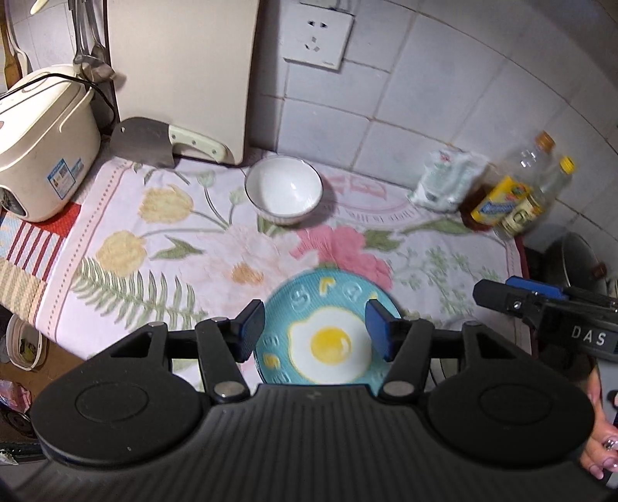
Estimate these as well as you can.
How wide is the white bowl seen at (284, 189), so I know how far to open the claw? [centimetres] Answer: 11.6 cm
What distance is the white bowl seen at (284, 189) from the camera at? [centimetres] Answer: 47.6 cm
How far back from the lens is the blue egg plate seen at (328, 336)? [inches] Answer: 14.5 in
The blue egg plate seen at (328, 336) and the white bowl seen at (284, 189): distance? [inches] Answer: 9.8 in
